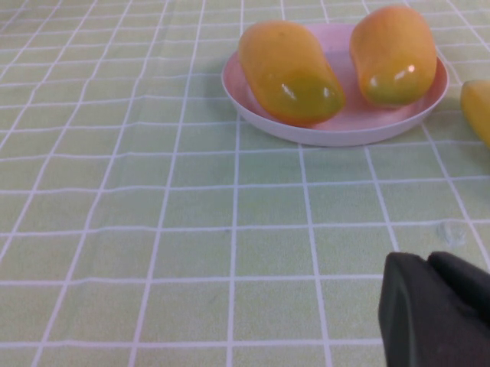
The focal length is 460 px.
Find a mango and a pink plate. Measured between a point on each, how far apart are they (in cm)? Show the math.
Mango: at (289, 76), depth ≈ 33.7 cm
Pink plate: at (361, 124), depth ≈ 36.7 cm
Gap in the image plane ≈ 6.8 cm
Depth gap = 36.7 - 33.7 = 3.0 cm
Straight-line distance = √(gap in the image plane² + depth gap²) = √(6.8² + 3.0²) = 7.4 cm
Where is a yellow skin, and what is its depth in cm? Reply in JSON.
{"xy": [475, 91], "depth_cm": 34.6}
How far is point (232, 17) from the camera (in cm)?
55.5
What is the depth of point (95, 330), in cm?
24.6
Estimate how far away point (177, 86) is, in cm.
43.6
